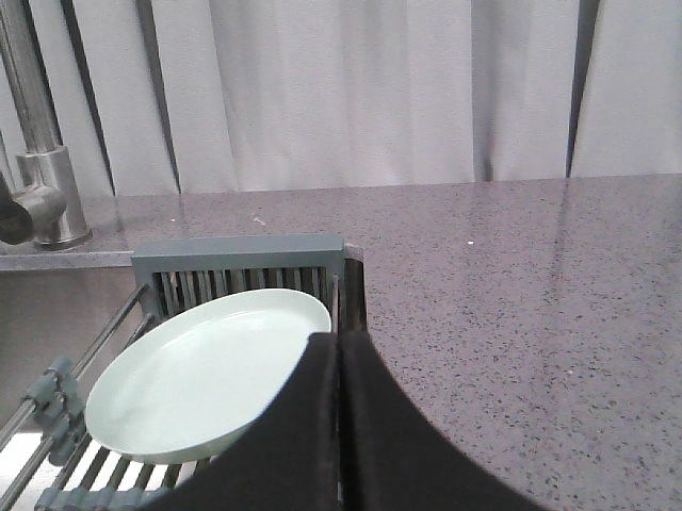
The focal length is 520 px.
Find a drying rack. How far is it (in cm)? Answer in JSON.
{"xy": [181, 274], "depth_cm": 49.9}
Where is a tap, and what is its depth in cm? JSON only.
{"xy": [44, 212], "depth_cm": 48.8}
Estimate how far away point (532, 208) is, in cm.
56.3
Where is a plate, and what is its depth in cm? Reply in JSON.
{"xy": [178, 396], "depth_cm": 37.4}
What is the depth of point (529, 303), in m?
0.40
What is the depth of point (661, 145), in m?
0.63
